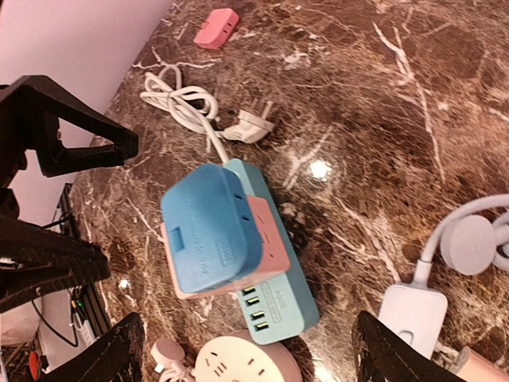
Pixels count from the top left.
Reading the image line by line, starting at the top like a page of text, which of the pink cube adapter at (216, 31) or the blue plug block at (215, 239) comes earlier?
The pink cube adapter.
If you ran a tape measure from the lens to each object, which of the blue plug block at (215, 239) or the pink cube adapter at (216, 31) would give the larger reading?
The pink cube adapter.
